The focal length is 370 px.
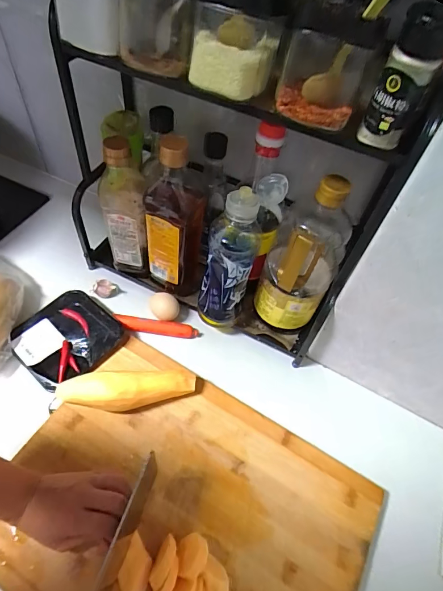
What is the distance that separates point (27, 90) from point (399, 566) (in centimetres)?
89.0

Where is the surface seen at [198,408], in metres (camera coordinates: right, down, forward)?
(-0.032, 0.156, 0.509)

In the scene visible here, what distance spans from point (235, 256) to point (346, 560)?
377 millimetres

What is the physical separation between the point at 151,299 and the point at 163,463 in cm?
24.6

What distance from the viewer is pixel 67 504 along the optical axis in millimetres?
385

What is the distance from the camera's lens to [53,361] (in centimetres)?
53.8

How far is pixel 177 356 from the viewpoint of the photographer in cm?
61.0

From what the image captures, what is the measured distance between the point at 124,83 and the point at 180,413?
476 millimetres

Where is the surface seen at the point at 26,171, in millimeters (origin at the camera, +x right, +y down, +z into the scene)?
(-412, -262, 781)

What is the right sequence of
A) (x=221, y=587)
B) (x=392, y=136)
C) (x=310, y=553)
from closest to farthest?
(x=392, y=136)
(x=221, y=587)
(x=310, y=553)

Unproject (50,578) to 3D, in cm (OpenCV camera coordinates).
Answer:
(-18.1, 29.9, 39.1)

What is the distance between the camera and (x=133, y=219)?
52.2 cm

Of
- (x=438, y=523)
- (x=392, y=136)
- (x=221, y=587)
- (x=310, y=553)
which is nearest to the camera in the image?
(x=392, y=136)

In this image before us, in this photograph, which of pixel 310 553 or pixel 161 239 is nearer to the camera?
pixel 310 553

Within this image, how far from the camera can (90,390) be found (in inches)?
18.61

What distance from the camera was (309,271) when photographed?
499 millimetres

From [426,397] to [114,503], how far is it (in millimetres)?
419

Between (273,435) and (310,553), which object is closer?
(310,553)

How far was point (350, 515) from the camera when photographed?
44.9cm

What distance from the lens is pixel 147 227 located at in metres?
0.53

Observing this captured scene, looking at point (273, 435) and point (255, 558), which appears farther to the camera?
point (273, 435)

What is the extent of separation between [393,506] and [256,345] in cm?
28.5

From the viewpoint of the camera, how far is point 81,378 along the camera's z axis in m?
0.48
